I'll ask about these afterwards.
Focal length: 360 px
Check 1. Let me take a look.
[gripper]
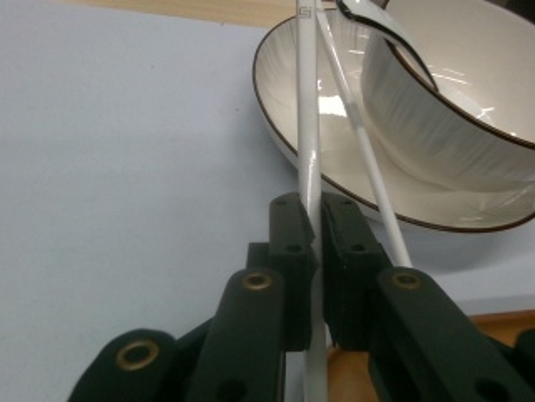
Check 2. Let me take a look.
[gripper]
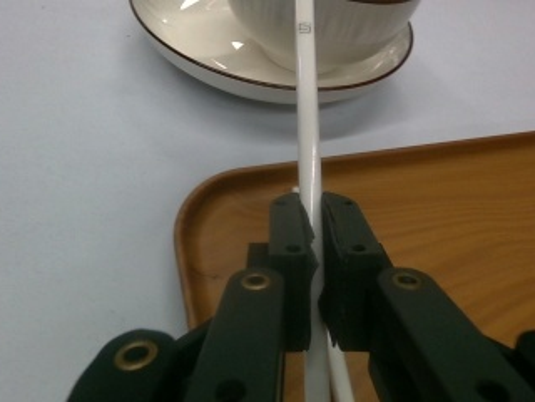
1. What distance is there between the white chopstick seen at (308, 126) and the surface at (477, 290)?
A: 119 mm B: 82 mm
A
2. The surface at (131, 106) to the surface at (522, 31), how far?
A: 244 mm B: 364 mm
B
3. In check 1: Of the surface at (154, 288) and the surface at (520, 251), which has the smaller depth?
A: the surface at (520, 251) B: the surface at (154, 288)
B
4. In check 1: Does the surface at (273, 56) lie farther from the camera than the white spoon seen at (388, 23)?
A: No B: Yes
B
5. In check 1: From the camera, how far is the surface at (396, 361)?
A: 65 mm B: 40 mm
A
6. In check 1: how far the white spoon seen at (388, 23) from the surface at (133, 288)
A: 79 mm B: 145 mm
B
